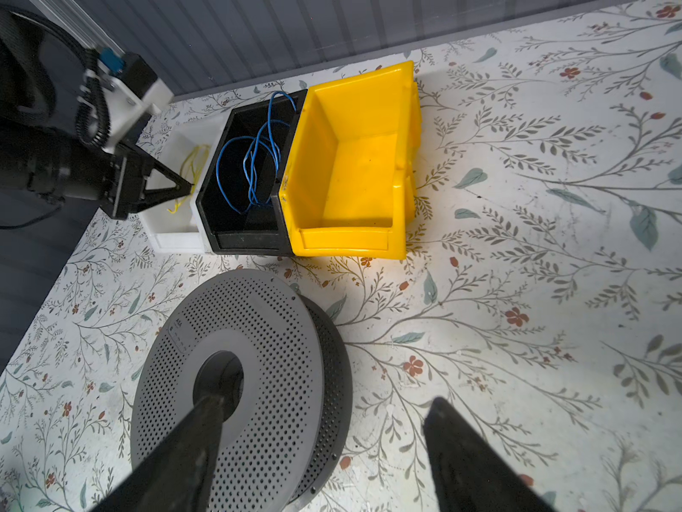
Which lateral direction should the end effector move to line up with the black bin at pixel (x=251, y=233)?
left
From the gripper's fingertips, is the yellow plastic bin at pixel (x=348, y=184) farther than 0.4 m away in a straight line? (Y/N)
N
